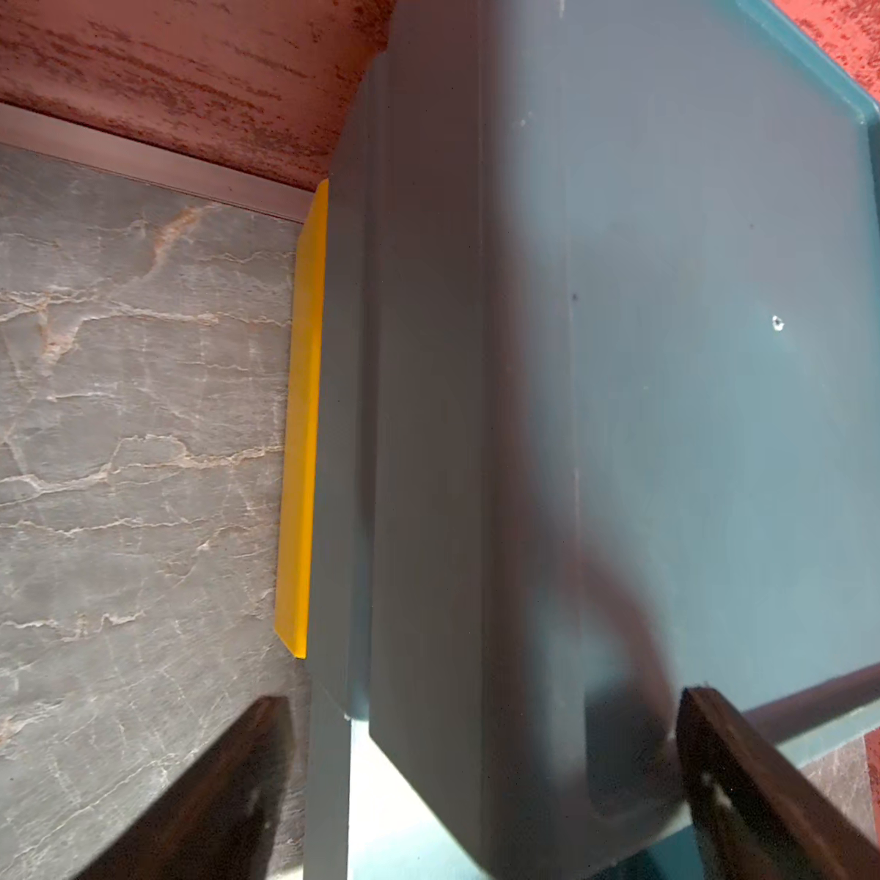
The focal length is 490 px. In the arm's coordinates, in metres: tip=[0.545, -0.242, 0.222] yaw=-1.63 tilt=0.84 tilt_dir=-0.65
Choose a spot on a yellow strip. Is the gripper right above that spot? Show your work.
Yellow strip: at (301, 426)
Where the gripper would land: (485, 716)
Error right in the image ≈ -0.009 m
Error up in the image ≈ 0.081 m
Image right, in the arm's axes = (cos(yaw), sin(yaw)) = (cos(-1.63), sin(-1.63)) = (-0.059, -0.998)
Image up, in the arm's axes = (-sin(yaw), cos(yaw)) = (0.998, -0.059)
Move = error right × image right + error up × image up = -0.009 × (-0.059, -0.998) + 0.081 × (0.998, -0.059) = (0.081, 0.004) m
Target = tip + move = (0.545, -0.242) + (0.081, 0.004) = (0.626, -0.238) m
Length of the move = √(0.081² + 0.004²) = 0.081 m
Lined up (within 0.02 m)? 0.081 ≥ 0.02, so no
